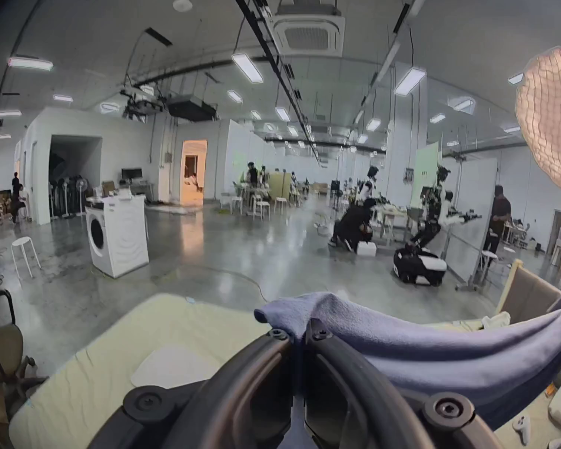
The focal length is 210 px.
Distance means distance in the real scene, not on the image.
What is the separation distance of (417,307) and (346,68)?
695.4 cm

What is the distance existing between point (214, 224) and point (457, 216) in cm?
446.4

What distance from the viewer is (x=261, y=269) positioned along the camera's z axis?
2.538 meters

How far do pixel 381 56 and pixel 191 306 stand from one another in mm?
6962

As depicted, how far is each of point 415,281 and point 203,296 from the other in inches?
95.40

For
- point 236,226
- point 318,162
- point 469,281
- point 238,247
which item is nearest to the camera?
point 469,281

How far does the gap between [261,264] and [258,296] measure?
775mm

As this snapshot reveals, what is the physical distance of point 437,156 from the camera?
2.790m

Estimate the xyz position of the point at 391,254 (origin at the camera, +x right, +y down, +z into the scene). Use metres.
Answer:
(1.904, 0.513, 3.251)

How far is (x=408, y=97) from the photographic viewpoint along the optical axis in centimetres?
466.6

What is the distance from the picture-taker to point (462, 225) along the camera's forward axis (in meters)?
2.320

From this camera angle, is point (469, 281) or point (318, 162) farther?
point (318, 162)

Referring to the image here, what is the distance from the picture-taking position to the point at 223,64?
3.746 metres

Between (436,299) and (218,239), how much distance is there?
11.174 ft

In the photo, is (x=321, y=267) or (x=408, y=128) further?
(x=408, y=128)

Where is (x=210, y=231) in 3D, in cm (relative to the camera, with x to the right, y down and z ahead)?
(-138.1, 13.7, 399.6)

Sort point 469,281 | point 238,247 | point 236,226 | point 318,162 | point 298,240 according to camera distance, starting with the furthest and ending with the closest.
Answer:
point 318,162 → point 236,226 → point 298,240 → point 238,247 → point 469,281

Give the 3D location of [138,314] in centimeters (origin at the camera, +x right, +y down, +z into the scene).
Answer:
(-67.6, 40.8, 78.4)

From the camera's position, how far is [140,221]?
6.906 ft

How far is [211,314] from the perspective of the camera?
880 millimetres

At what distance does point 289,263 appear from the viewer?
2794mm

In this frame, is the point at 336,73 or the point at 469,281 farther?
the point at 336,73

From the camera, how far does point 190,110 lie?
572.5 cm
